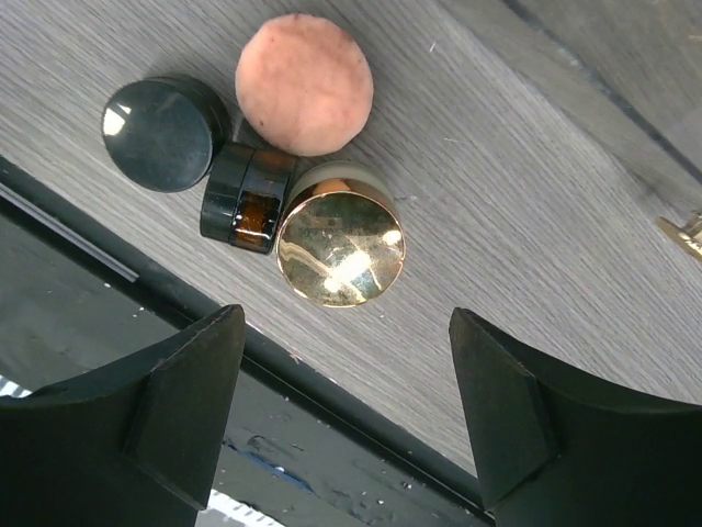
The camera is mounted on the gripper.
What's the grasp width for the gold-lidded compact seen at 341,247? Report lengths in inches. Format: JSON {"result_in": 2.0}
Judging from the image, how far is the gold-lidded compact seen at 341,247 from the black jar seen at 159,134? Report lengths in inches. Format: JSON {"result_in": 3.4}
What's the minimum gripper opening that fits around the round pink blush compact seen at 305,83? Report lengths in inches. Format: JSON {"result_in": 2.3}
